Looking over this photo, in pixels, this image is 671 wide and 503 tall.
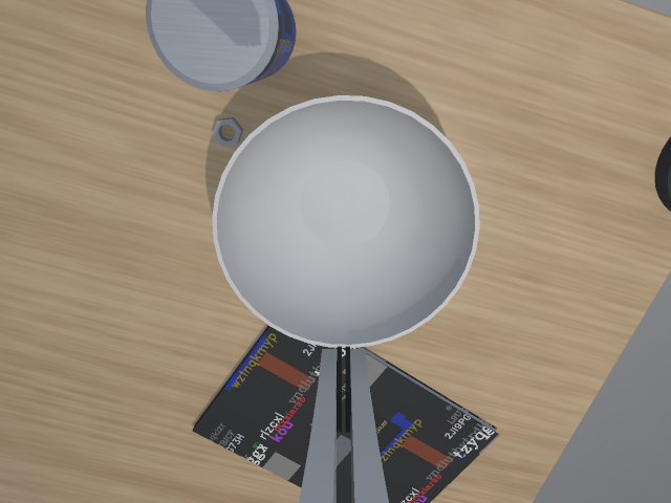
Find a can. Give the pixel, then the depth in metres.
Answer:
[221, 40], 0.251 metres

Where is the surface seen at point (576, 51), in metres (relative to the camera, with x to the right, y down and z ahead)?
(0.174, -0.145, 0.365)

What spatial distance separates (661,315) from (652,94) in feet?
4.576

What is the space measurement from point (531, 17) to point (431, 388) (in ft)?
1.050

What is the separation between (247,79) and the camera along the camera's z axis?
0.260m

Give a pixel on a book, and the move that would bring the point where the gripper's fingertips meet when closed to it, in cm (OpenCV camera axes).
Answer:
(283, 409), offset (-5.0, 12.3, 36.3)

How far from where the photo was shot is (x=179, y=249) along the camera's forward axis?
425 mm

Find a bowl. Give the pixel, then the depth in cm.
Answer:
[345, 221], 41.0 cm

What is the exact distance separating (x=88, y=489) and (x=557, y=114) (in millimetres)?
569

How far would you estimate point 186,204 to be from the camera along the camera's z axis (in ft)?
1.345

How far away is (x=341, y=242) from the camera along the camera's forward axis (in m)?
0.417

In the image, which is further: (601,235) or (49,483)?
(49,483)

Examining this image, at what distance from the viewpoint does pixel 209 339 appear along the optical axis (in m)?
0.456

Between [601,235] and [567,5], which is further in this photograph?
[601,235]

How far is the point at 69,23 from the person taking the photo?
36.0 centimetres

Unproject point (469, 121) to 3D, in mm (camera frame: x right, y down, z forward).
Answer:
(102, -99, 384)

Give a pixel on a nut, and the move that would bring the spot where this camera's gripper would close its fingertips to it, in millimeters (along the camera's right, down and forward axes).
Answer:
(219, 134), offset (-89, -113, 271)

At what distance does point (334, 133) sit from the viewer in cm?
37.4

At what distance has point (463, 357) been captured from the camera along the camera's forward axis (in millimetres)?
462

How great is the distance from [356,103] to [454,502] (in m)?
0.426

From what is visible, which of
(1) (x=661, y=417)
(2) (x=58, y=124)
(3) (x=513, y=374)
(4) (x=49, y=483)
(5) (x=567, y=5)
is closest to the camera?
(5) (x=567, y=5)
